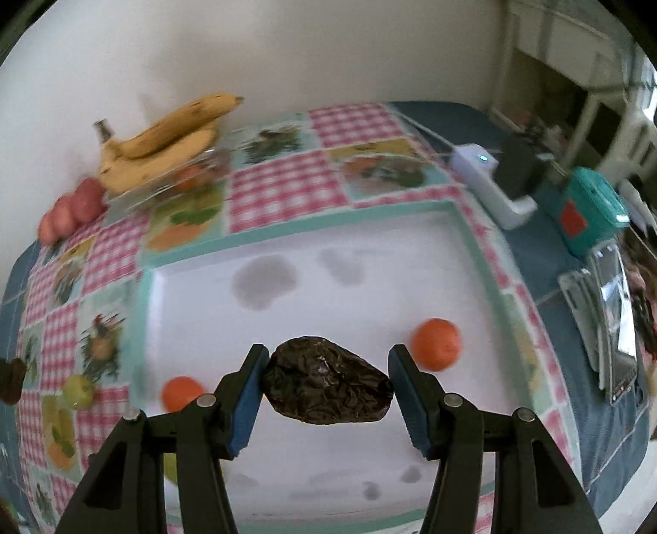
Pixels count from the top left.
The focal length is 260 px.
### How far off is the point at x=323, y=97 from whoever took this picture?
371 millimetres, roughly.

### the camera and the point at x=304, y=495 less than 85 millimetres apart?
Nope

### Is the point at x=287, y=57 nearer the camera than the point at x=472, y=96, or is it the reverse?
The point at x=287, y=57 is closer to the camera.

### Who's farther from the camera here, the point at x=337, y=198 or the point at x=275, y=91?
I think the point at x=275, y=91.

